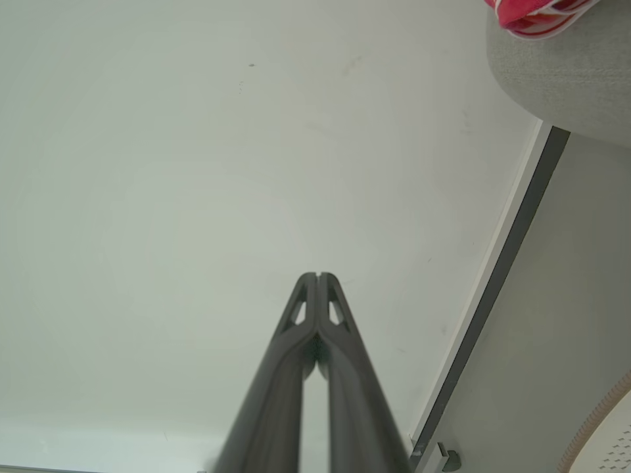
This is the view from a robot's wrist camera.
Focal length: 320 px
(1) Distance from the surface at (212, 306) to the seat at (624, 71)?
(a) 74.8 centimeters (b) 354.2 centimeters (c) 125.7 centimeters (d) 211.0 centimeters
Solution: (a) 74.8 centimeters
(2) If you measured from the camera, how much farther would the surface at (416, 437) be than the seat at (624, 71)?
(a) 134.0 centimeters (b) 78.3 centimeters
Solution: (b) 78.3 centimeters
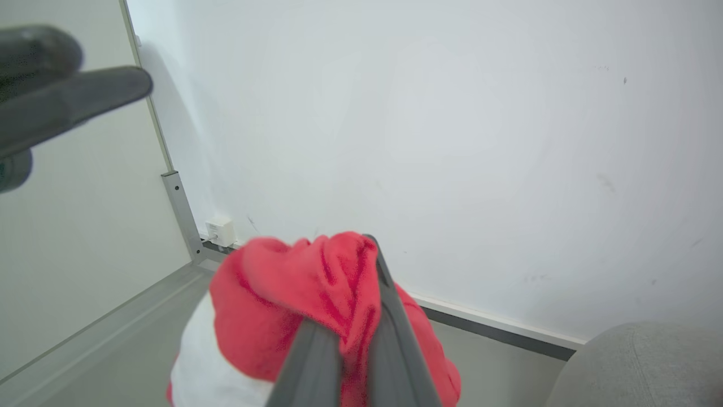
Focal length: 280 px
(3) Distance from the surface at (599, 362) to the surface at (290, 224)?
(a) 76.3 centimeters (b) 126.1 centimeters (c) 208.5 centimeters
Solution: (a) 76.3 centimeters
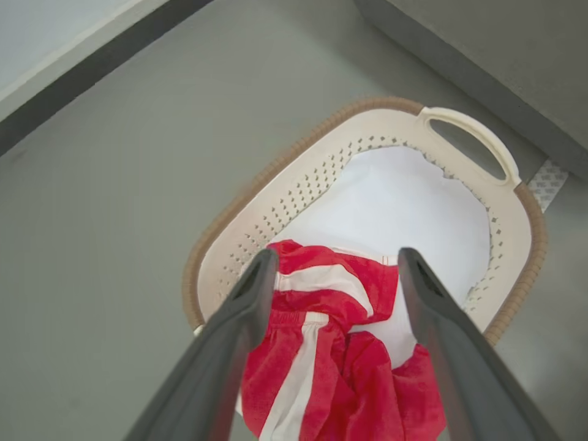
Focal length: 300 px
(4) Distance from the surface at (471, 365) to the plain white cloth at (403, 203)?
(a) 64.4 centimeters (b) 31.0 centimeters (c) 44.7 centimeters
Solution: (b) 31.0 centimeters
